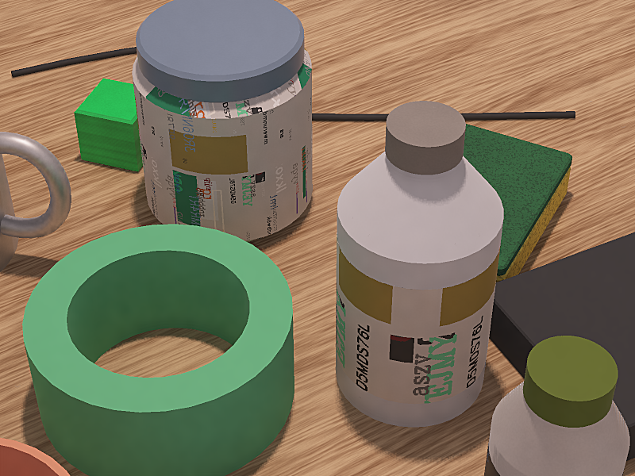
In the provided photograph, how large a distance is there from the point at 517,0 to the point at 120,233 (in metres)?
0.364

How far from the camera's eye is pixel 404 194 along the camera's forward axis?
1.539 ft

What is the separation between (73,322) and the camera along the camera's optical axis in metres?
0.527

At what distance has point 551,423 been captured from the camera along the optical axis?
412 millimetres

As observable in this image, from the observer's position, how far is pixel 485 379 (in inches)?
21.72

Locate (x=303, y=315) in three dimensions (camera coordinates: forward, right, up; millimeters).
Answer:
(583, -7, -36)

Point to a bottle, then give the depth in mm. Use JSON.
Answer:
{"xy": [416, 273], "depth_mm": 473}

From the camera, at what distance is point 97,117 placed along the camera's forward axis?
65.0cm

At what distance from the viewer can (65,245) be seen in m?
0.621

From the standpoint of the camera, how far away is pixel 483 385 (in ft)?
1.802

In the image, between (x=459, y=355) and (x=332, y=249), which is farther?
(x=332, y=249)

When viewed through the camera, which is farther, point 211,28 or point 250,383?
point 211,28

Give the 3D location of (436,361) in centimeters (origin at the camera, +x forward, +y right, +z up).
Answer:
(50.5, 4.8, -5.0)

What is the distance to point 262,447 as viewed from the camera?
20.45 inches

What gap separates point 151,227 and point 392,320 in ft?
0.423

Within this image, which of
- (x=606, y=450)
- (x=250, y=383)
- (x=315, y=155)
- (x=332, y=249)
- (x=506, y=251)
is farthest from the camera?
(x=315, y=155)

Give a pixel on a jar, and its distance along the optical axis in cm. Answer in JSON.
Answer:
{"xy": [225, 115], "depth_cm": 56.5}

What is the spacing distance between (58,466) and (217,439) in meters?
0.095

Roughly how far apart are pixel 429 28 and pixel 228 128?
0.251 meters
